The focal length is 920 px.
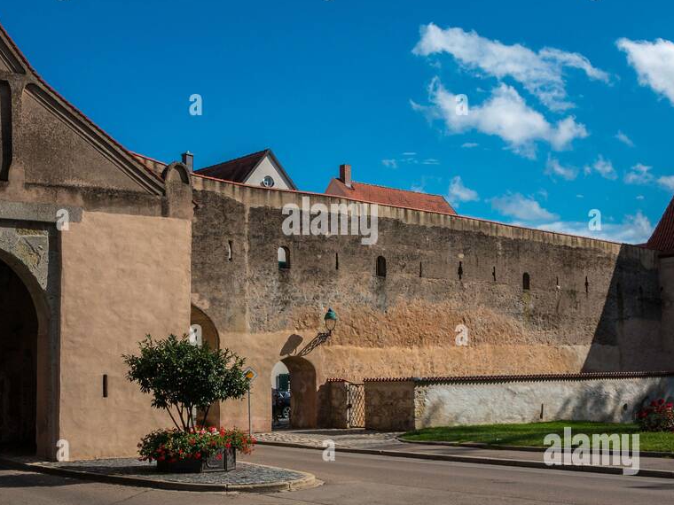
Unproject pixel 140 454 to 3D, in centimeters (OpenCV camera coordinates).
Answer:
(-398, 411, 1863)

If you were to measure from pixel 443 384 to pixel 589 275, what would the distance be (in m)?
18.5

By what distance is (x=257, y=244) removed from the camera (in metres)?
31.5

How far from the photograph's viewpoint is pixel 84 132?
2185 cm

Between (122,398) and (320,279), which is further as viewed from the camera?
(320,279)

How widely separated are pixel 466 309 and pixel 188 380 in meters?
22.6

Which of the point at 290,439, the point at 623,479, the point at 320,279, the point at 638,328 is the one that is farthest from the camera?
the point at 638,328

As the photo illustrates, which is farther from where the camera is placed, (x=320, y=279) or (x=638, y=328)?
(x=638, y=328)

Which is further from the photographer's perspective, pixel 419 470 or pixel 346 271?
pixel 346 271

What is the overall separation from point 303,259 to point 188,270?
1030 centimetres

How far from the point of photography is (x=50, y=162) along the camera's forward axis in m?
21.3

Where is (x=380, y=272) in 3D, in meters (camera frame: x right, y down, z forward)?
(1.65, 0.77, 35.35)

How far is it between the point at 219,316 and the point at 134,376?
39.1 ft

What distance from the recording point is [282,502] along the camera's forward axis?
1422 centimetres

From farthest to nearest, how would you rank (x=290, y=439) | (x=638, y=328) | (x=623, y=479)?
(x=638, y=328), (x=290, y=439), (x=623, y=479)

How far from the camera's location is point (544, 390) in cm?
3119

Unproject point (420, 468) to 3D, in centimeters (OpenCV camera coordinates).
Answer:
(181, 467, 1990)

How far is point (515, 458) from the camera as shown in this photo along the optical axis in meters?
20.7

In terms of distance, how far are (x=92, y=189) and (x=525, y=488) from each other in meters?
12.1

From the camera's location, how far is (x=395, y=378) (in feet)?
102

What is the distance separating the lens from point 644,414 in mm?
25645

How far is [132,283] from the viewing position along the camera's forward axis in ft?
71.9

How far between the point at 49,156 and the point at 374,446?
37.8 ft
